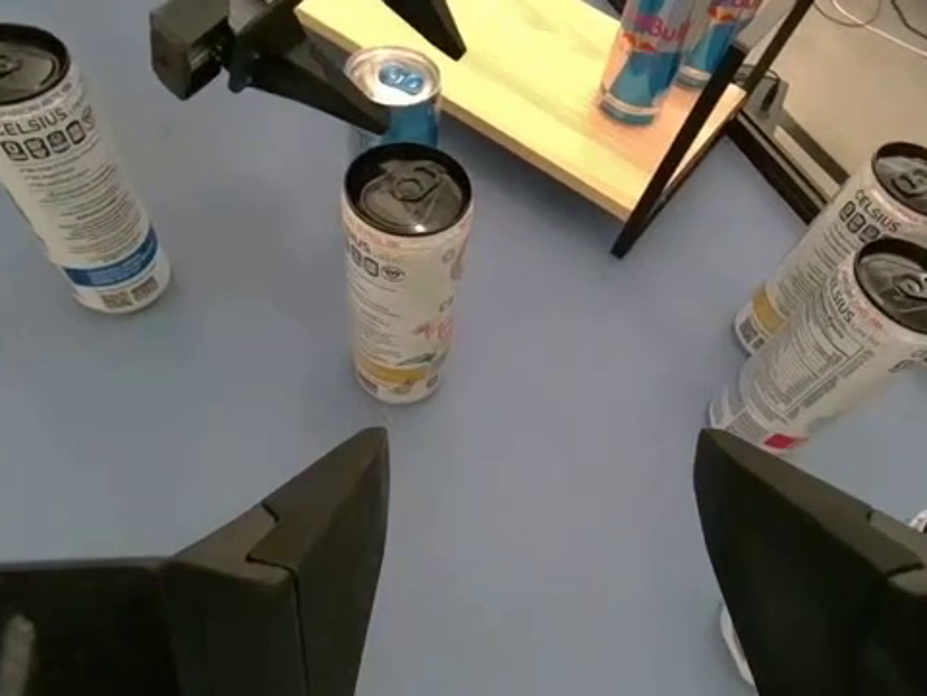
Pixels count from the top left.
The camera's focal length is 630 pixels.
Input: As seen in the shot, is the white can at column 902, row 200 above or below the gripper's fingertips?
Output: Above.
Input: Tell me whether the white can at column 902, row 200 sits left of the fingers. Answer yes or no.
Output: No.
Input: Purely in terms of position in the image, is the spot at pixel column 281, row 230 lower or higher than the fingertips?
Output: Higher.
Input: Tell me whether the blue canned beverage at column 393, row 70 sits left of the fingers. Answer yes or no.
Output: Yes.
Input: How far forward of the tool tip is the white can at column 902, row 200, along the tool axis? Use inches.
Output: About 9.0 in.
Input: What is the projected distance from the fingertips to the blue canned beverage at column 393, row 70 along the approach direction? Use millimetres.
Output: About 269 mm.
